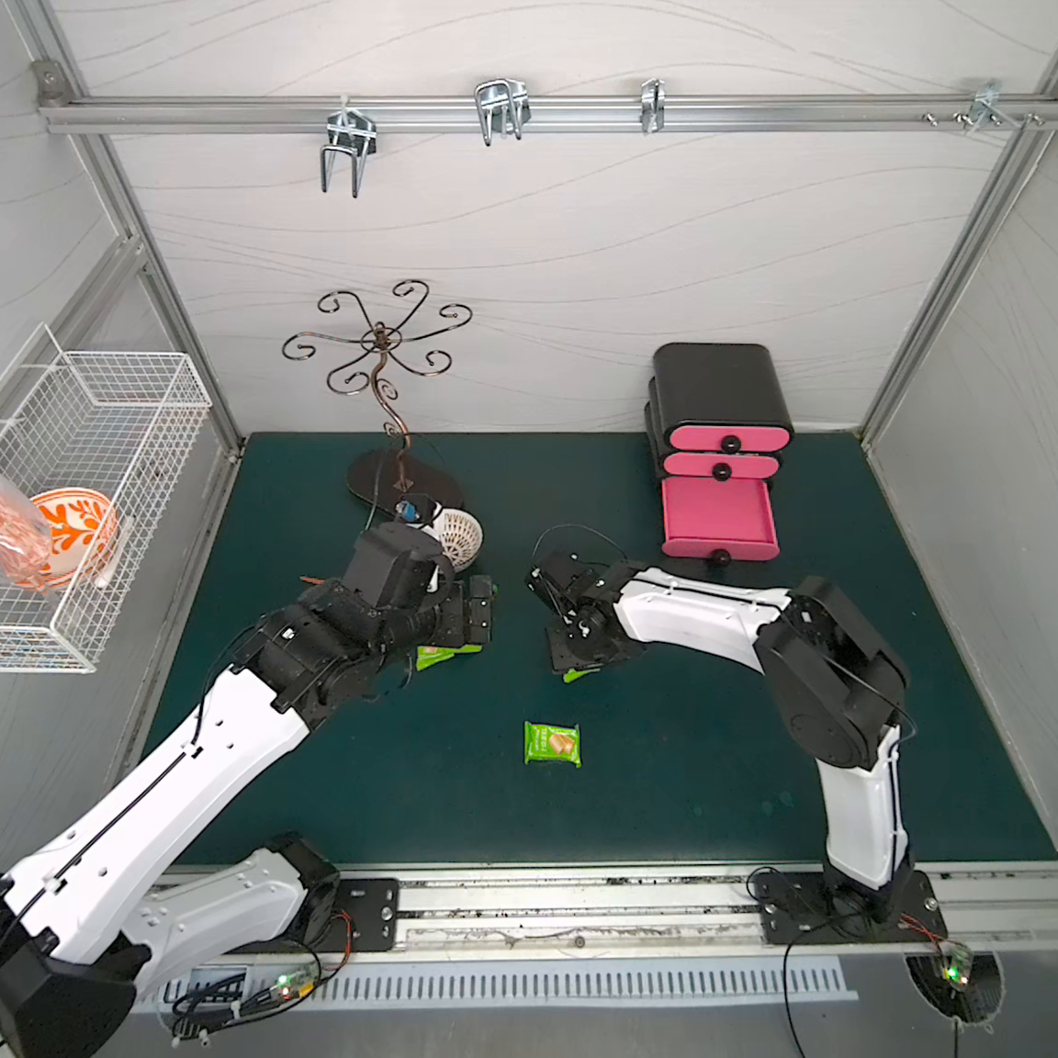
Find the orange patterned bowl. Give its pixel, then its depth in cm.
(53, 539), 67.8 cm
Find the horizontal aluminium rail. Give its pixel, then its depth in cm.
(55, 110), 78.4 cm
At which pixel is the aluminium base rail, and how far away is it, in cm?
(449, 908), 76.4 cm
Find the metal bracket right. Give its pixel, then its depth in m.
(985, 104), 0.784 m
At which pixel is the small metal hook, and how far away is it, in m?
(652, 114), 0.799 m
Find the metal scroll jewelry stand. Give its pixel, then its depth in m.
(376, 479), 1.149 m
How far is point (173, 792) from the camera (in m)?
0.43
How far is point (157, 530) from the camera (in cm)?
71.2
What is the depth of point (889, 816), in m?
0.61
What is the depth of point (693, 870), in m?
0.79
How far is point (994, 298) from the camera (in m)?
0.96
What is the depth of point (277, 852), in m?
0.66
